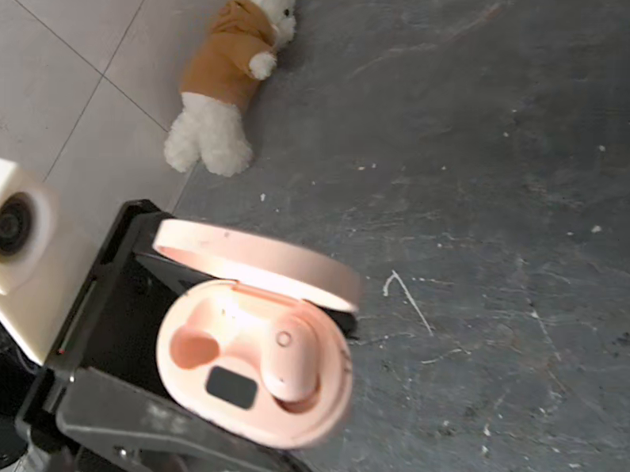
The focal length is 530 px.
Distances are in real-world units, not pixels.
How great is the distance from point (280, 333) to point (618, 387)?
382mm

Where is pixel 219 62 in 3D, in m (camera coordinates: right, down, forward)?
(-0.134, -0.232, 0.751)

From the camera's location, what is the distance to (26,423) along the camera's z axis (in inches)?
7.17

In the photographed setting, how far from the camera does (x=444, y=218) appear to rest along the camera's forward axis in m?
0.587

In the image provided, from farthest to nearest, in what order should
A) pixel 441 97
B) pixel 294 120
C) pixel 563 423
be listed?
pixel 294 120
pixel 441 97
pixel 563 423

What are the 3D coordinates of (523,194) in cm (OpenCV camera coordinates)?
(16.7, -3.8, 56.3)

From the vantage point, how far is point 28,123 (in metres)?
0.662

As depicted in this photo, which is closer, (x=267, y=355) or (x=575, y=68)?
(x=267, y=355)

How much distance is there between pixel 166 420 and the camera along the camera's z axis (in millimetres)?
162

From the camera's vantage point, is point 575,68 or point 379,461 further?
point 575,68

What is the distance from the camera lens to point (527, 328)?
516mm

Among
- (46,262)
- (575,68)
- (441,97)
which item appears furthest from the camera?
(441,97)

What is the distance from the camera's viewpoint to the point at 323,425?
0.154m

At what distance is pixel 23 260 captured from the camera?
151 millimetres

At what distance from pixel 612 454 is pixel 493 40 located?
37.5cm

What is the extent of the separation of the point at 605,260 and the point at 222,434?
426 millimetres

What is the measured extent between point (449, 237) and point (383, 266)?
64mm

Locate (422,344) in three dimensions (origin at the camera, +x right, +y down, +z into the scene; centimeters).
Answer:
(8.3, 8.7, 54.5)

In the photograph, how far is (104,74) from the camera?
741 millimetres

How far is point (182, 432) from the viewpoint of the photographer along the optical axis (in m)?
0.160

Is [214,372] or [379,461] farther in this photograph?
[379,461]

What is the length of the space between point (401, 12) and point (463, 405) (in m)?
0.448

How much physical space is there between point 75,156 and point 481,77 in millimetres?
517
